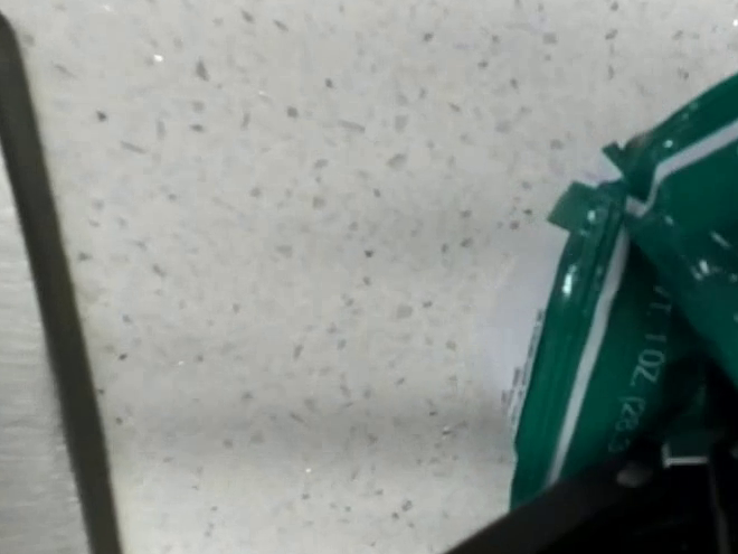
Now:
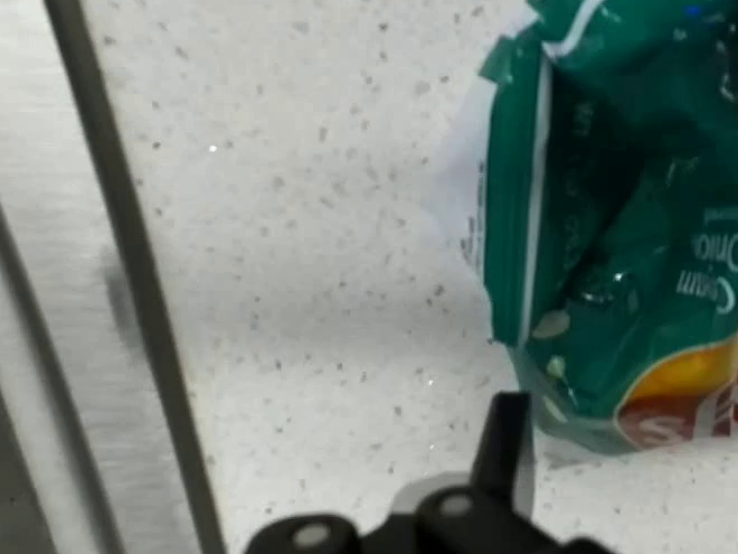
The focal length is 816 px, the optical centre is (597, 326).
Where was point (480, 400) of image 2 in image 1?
out of view
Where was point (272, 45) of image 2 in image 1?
[253, 266]
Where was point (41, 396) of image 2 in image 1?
out of view
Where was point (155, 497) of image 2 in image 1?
out of view
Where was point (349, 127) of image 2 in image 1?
[326, 345]
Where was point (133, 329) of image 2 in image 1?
[80, 535]
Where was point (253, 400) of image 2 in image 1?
out of view
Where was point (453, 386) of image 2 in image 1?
out of view
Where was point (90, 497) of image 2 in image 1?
out of view
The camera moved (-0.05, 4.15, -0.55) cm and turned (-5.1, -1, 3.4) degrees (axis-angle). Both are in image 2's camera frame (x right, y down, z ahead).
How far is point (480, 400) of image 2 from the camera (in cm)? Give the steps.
Match in image 1: out of view, so can't triangulate
Estimated depth ≈ 25.0 cm
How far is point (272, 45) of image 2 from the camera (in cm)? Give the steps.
Match in image 1: (253, 266)
Lens distortion: small
Without the rotation = (253, 266) rotated by (5.1, 1, -3.4) degrees = (261, 213)
Disparity in y = 213 - 45 = 168 px
Pixels from centre = 213 - 326 = -113 px
Depth = (focal length * move down - pixels from centre * move ahead) / disparity = (816 * 4.15 - (-113) * (-0.55)) / 168 = (3386.4 - 62.15) / 168 = 3324.25 / 168 = 19.8 cm
